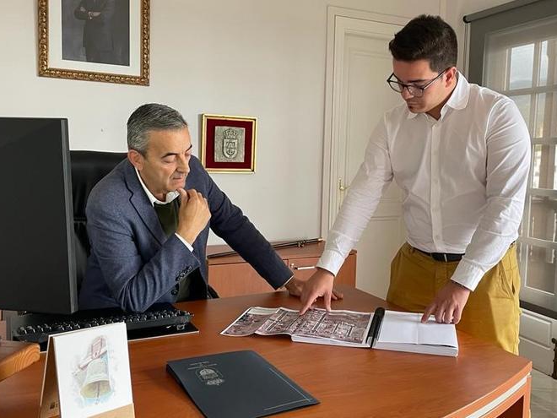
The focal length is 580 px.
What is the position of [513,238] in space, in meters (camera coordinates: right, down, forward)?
(0.67, 0.08, 1.63)

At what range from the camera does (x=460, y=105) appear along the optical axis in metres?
1.77

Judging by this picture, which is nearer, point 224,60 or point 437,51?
point 437,51

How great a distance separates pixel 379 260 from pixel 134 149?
2.70 m

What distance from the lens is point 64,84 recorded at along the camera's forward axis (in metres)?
3.04

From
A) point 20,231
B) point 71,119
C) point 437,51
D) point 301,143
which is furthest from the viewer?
point 301,143

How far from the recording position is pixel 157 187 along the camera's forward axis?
1770mm

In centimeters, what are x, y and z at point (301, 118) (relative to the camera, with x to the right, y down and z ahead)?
(15, -58, 369)

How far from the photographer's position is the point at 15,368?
105 centimetres

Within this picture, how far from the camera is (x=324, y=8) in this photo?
12.1ft

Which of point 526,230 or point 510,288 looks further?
point 526,230

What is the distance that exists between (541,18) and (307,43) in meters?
1.37

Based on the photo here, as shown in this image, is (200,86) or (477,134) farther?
(200,86)

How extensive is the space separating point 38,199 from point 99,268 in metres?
0.83

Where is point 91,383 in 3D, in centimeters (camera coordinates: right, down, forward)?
(-29, 27, 91)

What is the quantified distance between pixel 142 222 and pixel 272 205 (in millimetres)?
1978

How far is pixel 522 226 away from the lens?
11.3ft

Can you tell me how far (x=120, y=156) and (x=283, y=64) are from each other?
1705 millimetres

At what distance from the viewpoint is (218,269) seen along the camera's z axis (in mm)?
2927

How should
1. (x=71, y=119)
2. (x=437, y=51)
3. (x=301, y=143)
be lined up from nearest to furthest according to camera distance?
(x=437, y=51), (x=71, y=119), (x=301, y=143)

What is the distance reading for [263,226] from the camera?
3622mm

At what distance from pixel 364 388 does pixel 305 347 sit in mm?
243

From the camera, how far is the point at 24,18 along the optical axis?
2.92m
